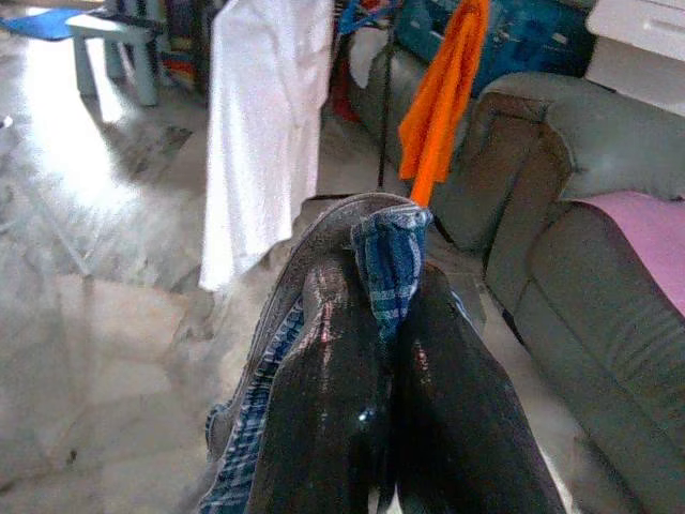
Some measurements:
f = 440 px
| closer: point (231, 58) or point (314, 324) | Point (314, 324). |
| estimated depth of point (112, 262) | 40.9 inches. |
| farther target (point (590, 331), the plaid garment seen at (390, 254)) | Point (590, 331). |
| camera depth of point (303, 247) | 4.7 inches. |
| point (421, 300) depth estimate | 2.8 inches. |
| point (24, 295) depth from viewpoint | 36.9 inches. |
